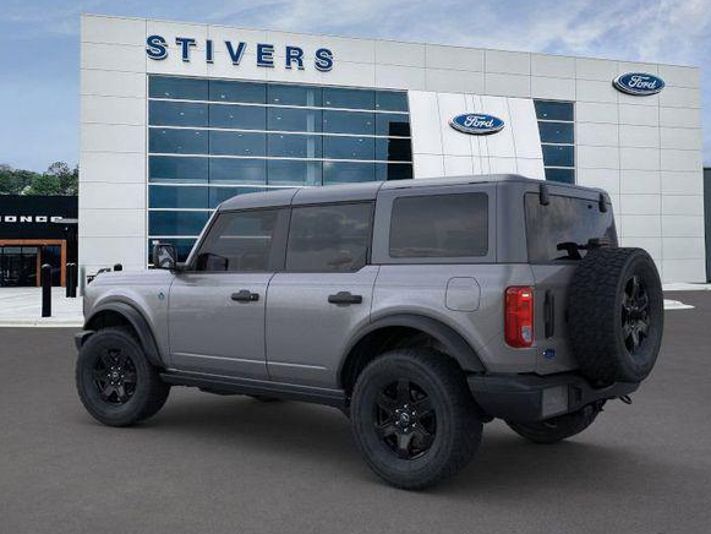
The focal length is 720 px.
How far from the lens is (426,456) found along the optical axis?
4.46 m

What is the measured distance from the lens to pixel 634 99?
3480 cm

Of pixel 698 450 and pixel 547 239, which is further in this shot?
pixel 698 450

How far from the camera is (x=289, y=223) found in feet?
18.0

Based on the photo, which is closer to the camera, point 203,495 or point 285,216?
point 203,495

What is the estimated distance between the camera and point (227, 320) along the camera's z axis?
559 cm

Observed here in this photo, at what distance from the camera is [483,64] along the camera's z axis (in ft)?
108

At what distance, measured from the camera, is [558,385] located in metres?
4.39

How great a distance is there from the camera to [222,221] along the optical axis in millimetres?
5876

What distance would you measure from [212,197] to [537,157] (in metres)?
14.5

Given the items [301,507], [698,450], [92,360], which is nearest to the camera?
[301,507]

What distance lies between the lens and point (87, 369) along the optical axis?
21.4 ft

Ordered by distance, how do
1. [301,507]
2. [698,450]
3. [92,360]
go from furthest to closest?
1. [92,360]
2. [698,450]
3. [301,507]

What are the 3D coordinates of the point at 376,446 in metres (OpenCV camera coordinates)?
(0.13, 1.16, 4.67)

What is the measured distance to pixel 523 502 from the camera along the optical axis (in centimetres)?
433

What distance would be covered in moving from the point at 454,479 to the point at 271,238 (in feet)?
7.29

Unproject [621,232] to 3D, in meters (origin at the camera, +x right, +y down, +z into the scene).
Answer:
(12.32, -1.62, 33.41)

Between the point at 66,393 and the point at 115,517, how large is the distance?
418 centimetres

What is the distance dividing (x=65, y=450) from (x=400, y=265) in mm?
2978

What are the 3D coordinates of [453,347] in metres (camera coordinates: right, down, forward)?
(0.59, 0.48, 4.35)

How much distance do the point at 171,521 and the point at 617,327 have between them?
2.81m

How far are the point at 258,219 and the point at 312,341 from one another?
1.17 metres

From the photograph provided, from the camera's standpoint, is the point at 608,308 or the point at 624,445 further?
the point at 624,445
